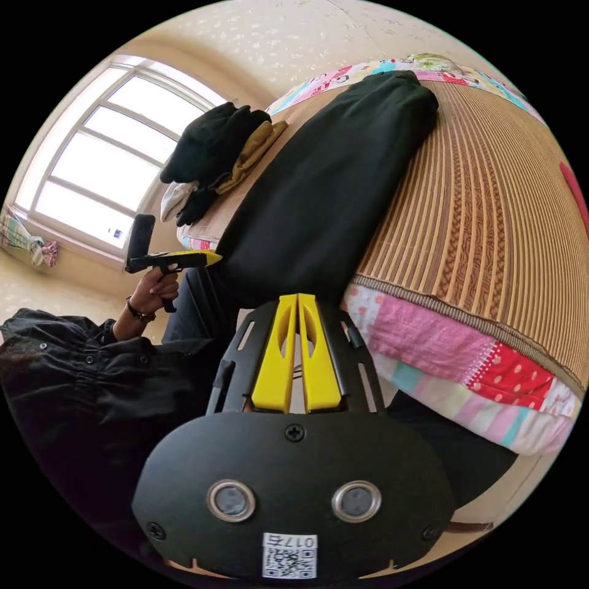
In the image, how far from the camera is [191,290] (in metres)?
0.443

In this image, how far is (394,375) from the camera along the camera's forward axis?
0.155 meters

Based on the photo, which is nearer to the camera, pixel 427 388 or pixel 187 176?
pixel 427 388

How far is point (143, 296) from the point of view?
0.821ft

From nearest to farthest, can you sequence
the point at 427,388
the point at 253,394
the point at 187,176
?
1. the point at 253,394
2. the point at 427,388
3. the point at 187,176

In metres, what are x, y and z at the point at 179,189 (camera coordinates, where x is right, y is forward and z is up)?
(-0.443, 0.487, 0.431)

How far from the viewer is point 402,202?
0.156 meters

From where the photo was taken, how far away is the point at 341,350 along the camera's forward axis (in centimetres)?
7.9

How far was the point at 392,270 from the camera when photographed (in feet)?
0.483

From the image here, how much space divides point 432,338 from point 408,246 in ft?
0.289

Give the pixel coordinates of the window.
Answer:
[104,172]

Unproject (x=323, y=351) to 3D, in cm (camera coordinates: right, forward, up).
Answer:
(1.3, 7.9, -2.3)

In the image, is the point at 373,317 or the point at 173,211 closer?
the point at 373,317

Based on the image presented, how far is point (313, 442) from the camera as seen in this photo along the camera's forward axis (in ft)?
0.137

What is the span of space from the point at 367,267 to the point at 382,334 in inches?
2.69

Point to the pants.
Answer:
(325,184)

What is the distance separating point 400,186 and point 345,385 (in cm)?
22.9

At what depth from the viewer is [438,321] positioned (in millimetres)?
116

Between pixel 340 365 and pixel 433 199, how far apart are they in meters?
0.201
